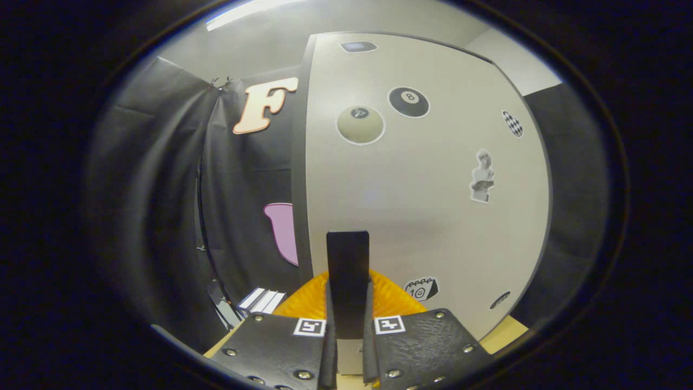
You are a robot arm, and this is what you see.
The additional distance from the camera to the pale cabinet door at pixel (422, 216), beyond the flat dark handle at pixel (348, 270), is 44 mm.
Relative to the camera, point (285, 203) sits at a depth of 602 mm.
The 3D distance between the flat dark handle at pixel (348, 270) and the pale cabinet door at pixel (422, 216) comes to 92 mm.
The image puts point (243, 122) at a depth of 598 mm.
